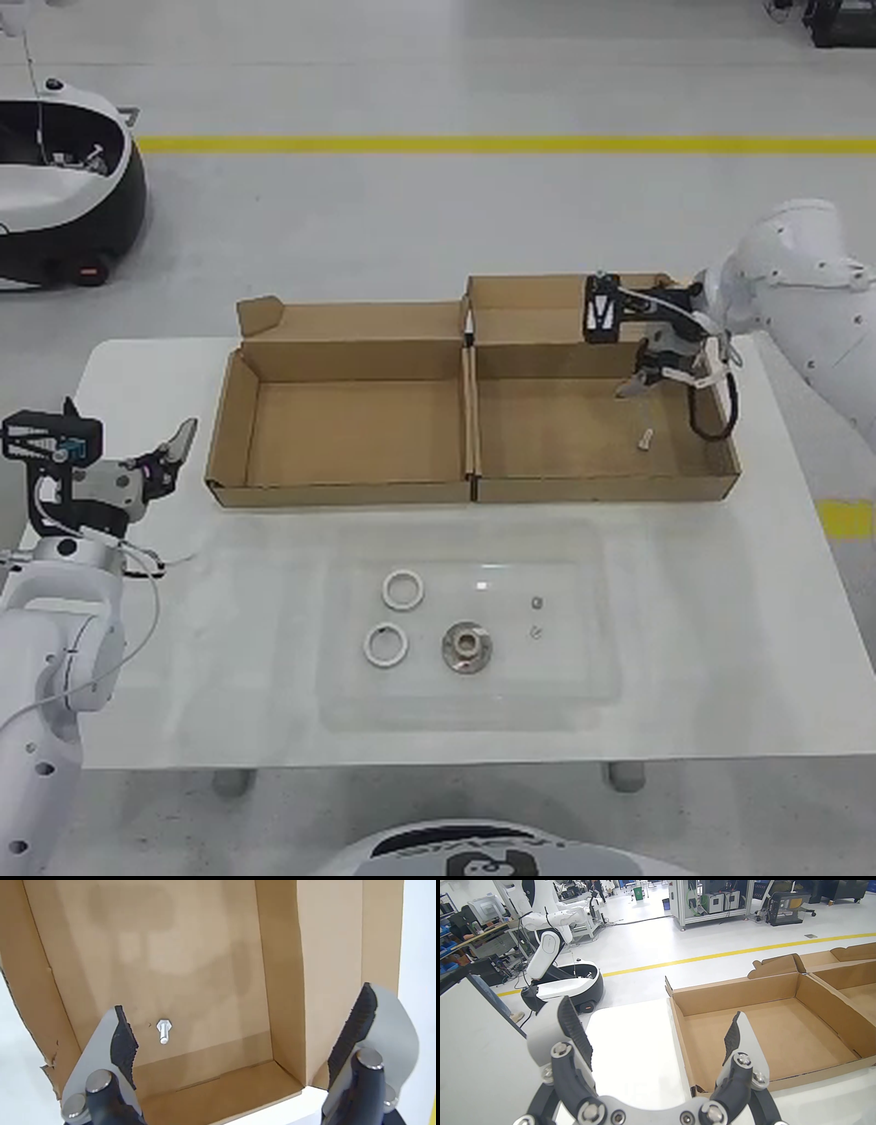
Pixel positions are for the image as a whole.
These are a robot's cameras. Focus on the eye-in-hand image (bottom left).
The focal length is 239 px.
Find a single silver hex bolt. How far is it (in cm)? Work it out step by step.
Pixel: (162, 1030)
Edge pixels: (164, 1019), (164, 1044)
Apparent size = 1044 − 1019 = 25 px
True size ≈ 2.7 cm
Distance = focal length × true size / apparent size = 239 × 2.7 / 25 = 25.8 cm
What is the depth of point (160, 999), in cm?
24.5
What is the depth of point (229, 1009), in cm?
27.0
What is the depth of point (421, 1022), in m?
1.444
